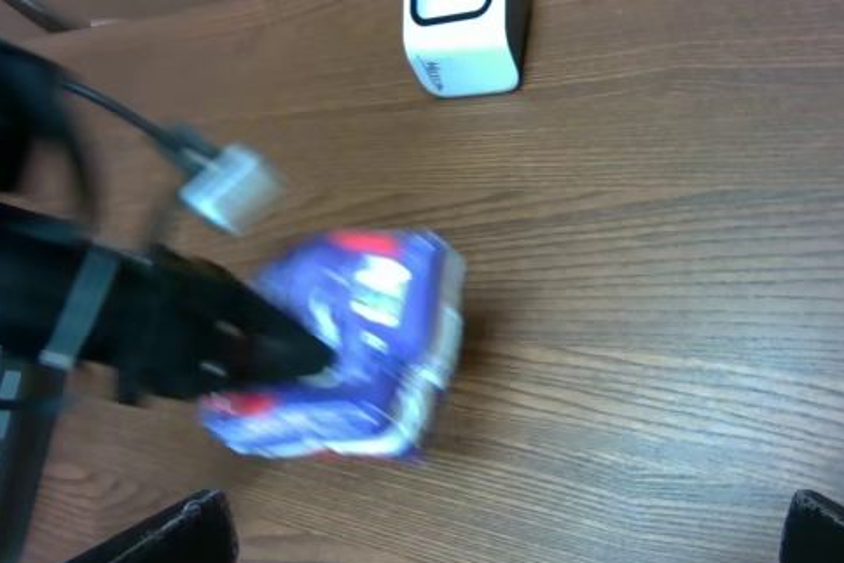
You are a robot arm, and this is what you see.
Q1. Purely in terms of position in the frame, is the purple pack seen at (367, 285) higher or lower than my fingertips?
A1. higher

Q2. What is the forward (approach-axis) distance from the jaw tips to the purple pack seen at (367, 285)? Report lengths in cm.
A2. 22.1

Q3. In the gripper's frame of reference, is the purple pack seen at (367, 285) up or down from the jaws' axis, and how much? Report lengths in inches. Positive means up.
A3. -1.8

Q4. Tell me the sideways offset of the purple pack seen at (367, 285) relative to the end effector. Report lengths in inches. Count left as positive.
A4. 3.1

